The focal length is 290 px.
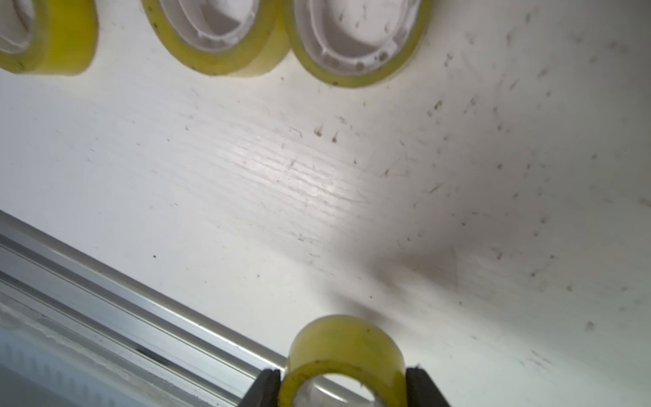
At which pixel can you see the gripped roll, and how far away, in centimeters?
(344, 341), 8.5 centimeters

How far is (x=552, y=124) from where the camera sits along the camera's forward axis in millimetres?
90

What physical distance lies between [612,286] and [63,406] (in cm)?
35.2

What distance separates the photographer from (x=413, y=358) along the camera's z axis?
0.13 m

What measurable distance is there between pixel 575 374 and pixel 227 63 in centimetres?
17.5

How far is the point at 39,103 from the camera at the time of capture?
143mm

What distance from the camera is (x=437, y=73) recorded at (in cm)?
9.5

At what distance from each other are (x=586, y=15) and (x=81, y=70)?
0.598ft

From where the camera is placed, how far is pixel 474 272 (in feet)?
0.37

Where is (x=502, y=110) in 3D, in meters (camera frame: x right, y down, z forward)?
(0.058, -0.028, 0.093)

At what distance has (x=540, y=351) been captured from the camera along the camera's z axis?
0.376ft

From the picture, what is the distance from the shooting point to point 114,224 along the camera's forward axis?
0.510ft

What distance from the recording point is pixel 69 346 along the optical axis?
197 mm

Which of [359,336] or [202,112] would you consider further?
[202,112]

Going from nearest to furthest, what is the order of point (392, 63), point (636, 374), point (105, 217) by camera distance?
point (392, 63) < point (636, 374) < point (105, 217)

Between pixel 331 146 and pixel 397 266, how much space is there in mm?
53

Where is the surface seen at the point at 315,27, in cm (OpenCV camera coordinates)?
(-0.3, -4.9, 8.9)

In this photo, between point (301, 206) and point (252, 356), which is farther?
point (252, 356)
